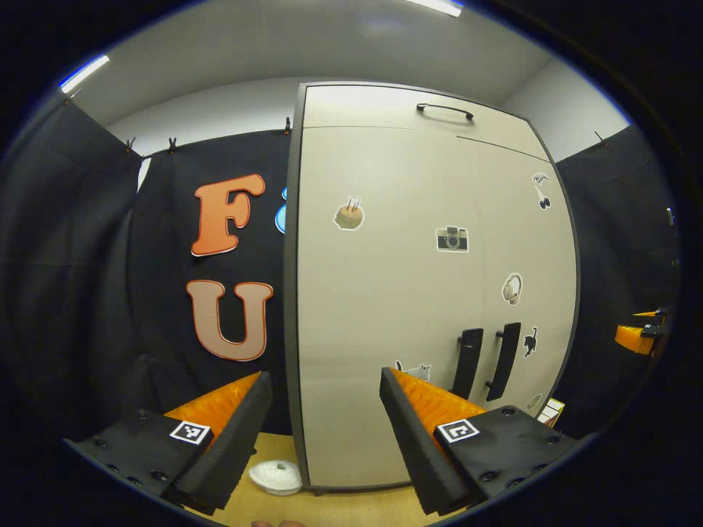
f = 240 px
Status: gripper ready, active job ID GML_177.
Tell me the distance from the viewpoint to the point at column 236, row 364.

approximately 67.6 centimeters

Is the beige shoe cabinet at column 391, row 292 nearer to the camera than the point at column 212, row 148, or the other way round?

the beige shoe cabinet at column 391, row 292

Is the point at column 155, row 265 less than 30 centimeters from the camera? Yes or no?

no

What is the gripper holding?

Nothing

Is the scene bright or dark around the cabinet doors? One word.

Bright

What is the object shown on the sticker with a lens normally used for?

Taking photos

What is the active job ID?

The active job ID is GML_177.

